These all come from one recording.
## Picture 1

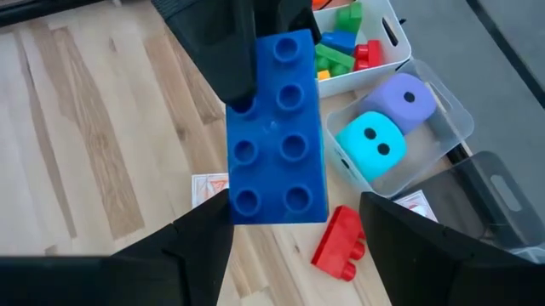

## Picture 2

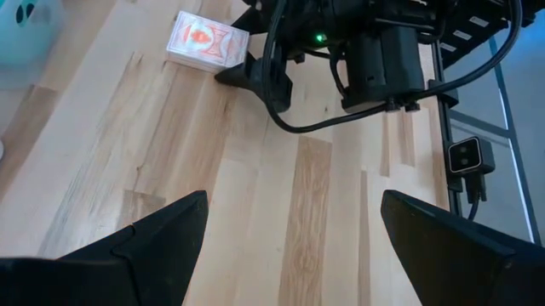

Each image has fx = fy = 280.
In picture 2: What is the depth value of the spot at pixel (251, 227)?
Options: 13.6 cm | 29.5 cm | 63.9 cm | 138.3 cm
29.5 cm
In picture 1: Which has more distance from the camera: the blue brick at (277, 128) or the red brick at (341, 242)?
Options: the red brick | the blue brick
the red brick
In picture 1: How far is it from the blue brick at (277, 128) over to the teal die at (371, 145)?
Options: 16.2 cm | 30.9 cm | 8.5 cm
30.9 cm
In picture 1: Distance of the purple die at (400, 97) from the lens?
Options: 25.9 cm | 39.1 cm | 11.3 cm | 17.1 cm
39.1 cm
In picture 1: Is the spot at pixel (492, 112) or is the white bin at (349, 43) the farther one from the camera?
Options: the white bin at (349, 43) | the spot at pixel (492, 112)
the spot at pixel (492, 112)
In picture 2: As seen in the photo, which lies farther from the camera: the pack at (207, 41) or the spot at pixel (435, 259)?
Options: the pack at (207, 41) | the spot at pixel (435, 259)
the pack at (207, 41)
